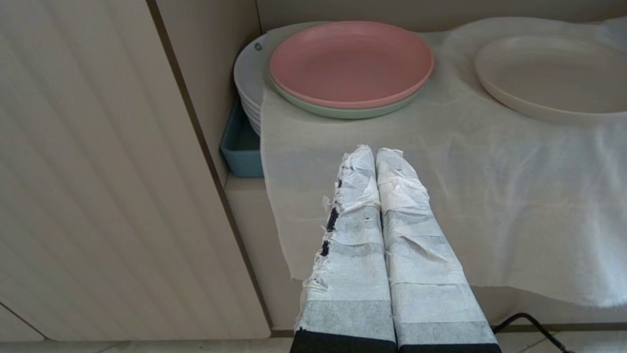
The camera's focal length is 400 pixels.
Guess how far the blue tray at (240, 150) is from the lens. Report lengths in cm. 47.0 cm
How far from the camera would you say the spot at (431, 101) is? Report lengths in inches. 18.0 in
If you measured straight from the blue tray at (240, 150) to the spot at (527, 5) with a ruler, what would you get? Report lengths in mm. 507 mm
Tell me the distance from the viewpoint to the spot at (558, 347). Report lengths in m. 0.661 m
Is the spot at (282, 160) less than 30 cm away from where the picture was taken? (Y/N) N
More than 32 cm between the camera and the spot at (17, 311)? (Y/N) Y
